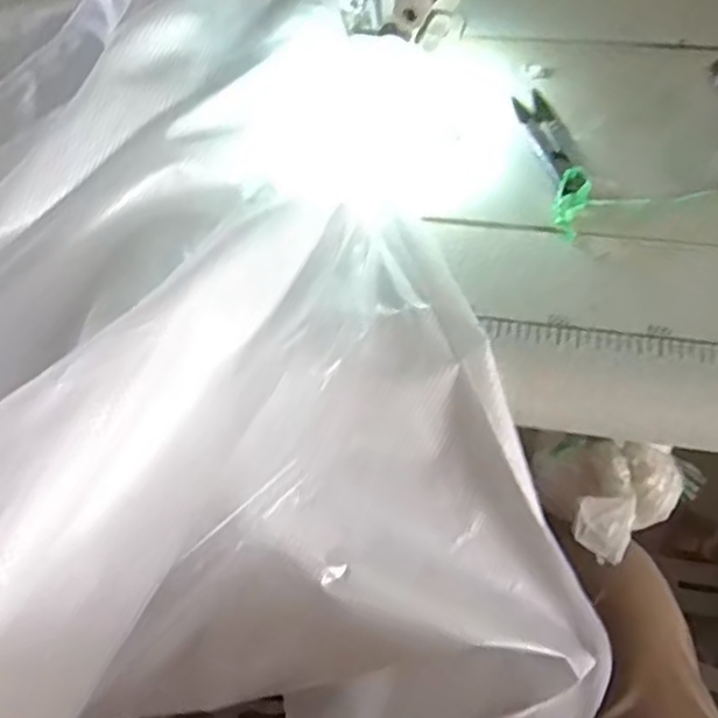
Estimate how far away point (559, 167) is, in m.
0.439
